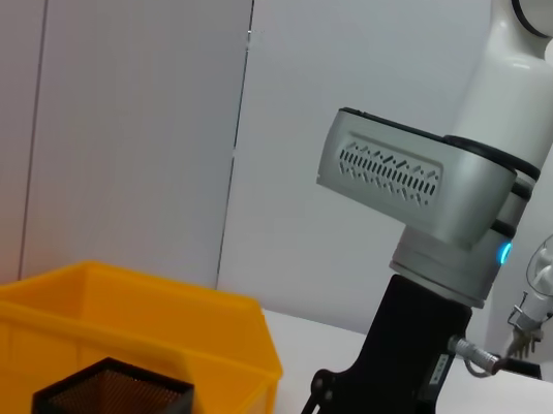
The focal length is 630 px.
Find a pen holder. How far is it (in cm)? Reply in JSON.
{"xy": [114, 388], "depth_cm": 44.2}
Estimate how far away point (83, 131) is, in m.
0.611
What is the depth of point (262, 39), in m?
0.928
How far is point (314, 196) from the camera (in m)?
0.934
